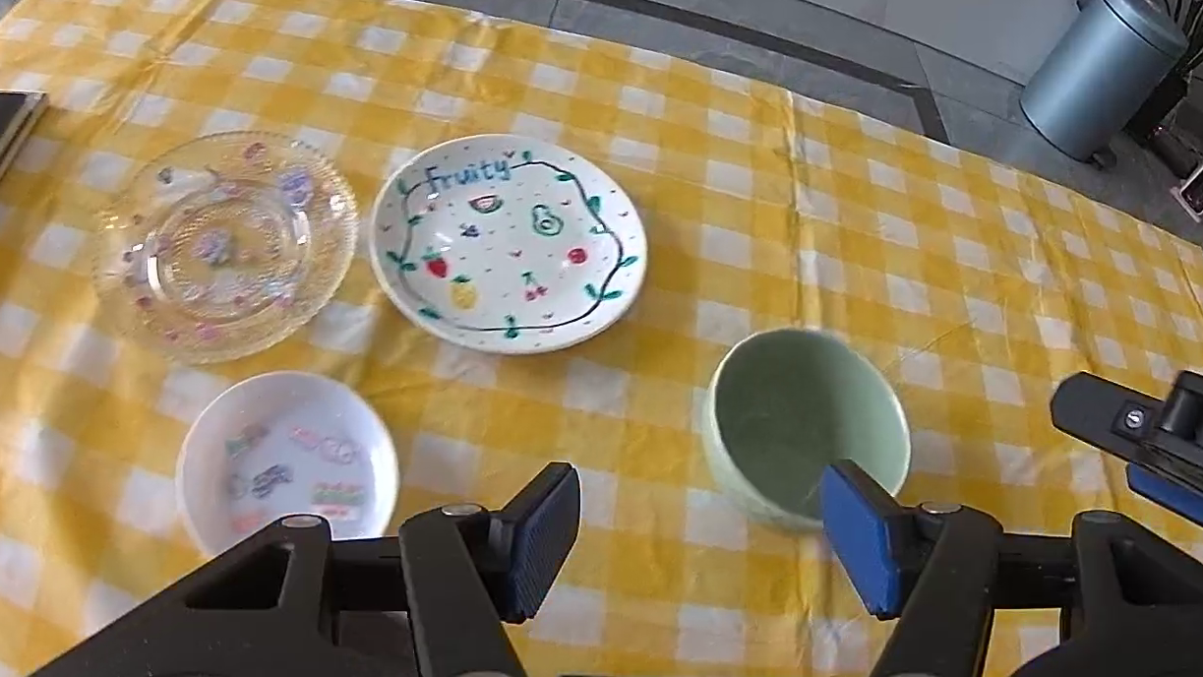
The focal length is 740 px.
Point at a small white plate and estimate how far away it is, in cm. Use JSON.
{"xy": [502, 243], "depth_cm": 37.0}
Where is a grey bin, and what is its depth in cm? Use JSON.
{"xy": [1119, 47], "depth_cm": 131.1}
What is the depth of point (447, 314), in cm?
33.5
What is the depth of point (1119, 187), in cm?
153.9
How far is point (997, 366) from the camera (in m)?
0.446
